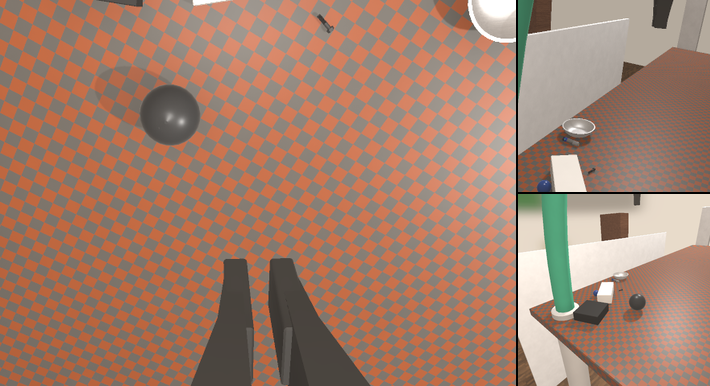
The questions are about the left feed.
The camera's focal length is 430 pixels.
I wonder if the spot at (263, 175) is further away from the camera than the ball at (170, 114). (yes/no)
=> Yes
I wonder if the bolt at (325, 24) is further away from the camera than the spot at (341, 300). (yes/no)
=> No
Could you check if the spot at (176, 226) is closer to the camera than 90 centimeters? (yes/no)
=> Yes
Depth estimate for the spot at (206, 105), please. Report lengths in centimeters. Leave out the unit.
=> 42.1
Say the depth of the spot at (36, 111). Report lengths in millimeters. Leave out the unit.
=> 412
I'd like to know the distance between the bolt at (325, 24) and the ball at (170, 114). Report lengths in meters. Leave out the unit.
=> 0.166
